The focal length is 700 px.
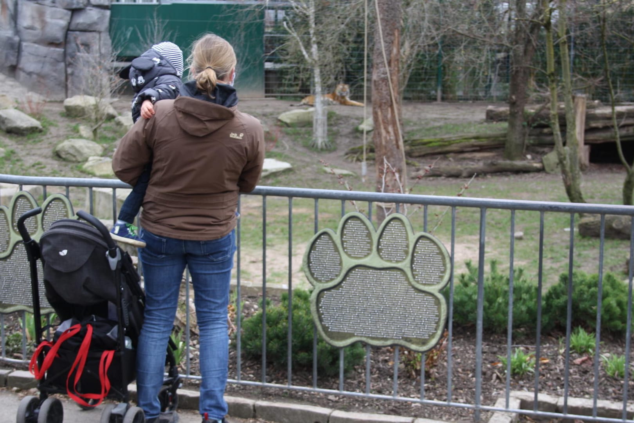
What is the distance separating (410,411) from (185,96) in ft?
7.02

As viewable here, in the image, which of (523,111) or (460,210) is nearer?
(460,210)

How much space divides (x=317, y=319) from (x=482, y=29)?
965 cm

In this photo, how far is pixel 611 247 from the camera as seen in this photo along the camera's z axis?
30.3ft

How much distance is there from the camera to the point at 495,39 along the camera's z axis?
41.4 ft

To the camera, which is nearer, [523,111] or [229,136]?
[229,136]

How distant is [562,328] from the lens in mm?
5082

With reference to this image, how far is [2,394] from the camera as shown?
13.8 feet

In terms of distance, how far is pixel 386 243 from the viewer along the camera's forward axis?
379 cm

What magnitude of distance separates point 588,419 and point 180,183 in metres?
2.45

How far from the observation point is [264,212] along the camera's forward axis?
12.8ft

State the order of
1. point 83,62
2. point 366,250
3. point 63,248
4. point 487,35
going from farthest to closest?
point 83,62 → point 487,35 → point 366,250 → point 63,248

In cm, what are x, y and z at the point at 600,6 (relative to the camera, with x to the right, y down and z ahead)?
(354, -255, 876)

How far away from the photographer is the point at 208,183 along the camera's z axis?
129 inches

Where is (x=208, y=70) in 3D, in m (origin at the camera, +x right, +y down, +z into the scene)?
(-0.49, -0.64, 3.19)

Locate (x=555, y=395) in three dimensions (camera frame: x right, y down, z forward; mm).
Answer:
(1407, 1088, 4148)

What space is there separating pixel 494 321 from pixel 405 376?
3.06 ft

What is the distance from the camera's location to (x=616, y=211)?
3533mm

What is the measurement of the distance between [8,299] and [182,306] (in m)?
1.24

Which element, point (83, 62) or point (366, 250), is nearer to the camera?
point (366, 250)

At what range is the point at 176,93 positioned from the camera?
3.65 m

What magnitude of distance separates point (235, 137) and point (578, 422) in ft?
8.23

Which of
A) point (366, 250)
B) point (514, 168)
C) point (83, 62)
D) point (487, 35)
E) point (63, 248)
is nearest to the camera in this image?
point (63, 248)
